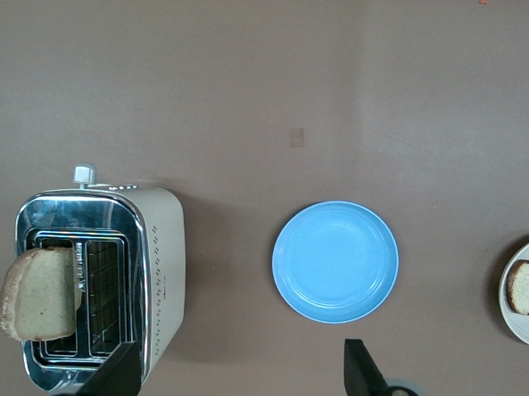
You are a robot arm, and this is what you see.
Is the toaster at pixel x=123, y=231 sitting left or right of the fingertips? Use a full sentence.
Aligning the TCP with the toaster at pixel x=123, y=231 requires a shift to the left.
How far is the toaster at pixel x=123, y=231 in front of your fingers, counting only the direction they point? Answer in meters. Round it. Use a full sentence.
Moving straight along its axis, the tool tip reaches the level of the toaster at pixel x=123, y=231 after 0.22 meters.
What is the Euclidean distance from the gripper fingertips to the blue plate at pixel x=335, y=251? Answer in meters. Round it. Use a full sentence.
The distance from the fingertips to the blue plate at pixel x=335, y=251 is 0.41 meters.
